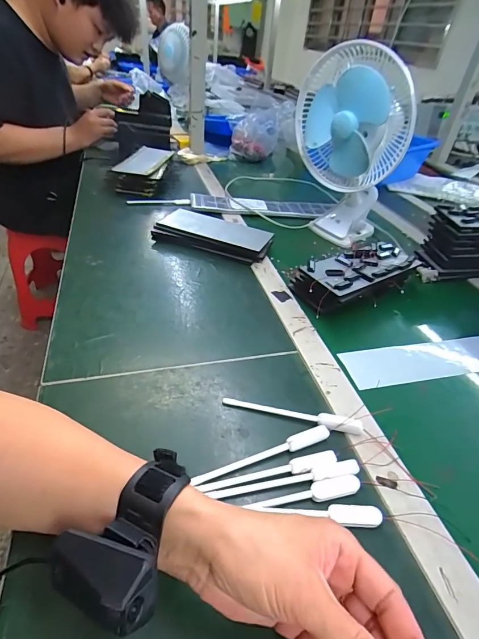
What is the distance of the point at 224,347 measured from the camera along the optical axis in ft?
1.459

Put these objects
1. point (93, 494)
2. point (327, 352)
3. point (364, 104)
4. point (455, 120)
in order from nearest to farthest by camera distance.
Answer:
point (93, 494) → point (327, 352) → point (364, 104) → point (455, 120)

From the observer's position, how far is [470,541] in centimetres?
30.0

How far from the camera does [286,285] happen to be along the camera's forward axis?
569 millimetres

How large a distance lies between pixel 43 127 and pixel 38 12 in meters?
0.328

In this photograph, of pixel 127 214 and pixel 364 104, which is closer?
pixel 364 104

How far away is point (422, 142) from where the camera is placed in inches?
39.05

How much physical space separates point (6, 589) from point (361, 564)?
0.236m

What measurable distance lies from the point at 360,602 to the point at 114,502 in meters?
0.162

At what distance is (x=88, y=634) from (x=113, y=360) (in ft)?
0.798

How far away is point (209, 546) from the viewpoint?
204mm

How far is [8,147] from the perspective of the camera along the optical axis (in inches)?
38.56

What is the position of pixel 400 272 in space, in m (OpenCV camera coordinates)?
(0.244, -0.071, 0.538)

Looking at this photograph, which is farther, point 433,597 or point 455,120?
point 455,120

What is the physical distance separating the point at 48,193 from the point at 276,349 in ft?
3.302

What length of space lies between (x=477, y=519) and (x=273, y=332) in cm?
28.1

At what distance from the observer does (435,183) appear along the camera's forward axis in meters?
0.982

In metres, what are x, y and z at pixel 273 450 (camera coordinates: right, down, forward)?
(0.032, 0.125, 0.338)

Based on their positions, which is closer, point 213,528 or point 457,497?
point 213,528

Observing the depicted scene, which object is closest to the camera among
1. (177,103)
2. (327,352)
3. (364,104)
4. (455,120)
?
(327,352)

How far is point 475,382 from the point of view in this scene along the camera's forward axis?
0.444 meters

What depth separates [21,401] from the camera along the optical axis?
0.294 m

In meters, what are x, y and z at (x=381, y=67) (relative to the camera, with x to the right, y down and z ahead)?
(0.228, -0.404, 0.571)
